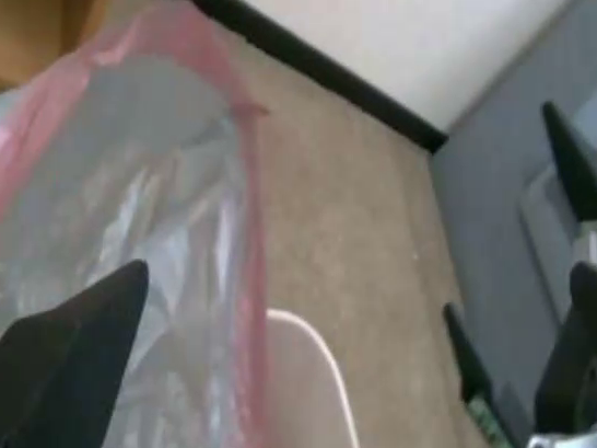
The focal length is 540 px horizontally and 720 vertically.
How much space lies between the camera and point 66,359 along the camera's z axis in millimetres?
90

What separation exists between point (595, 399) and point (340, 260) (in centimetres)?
66.4

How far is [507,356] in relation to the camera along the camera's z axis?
1.00 m

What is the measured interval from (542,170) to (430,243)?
244 millimetres

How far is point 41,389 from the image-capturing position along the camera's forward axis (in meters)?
0.08

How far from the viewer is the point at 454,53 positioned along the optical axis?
1132 mm

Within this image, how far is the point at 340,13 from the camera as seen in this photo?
101.8 cm

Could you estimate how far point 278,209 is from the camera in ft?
2.80

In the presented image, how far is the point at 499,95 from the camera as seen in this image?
1185 mm

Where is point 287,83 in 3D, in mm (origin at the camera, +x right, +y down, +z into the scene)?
(-21, -198, 1025)

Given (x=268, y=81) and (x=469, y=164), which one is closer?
(x=268, y=81)

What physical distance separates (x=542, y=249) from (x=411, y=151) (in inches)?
14.17

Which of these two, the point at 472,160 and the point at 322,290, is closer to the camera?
the point at 322,290

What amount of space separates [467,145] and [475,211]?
0.13 m

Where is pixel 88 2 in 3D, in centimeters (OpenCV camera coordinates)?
(-20.7, -16.3, 53.8)

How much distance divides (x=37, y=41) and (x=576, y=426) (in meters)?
0.60

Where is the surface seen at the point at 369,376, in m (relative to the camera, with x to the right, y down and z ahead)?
(0.110, 0.178, 0.827)

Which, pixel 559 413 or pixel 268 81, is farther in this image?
pixel 268 81

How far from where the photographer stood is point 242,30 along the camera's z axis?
3.249 ft

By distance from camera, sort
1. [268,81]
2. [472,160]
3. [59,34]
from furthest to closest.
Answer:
[472,160], [268,81], [59,34]

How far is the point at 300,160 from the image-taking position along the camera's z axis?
95.0cm

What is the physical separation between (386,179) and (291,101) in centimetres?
24.5

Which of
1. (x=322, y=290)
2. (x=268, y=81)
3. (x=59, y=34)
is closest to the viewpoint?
(x=59, y=34)
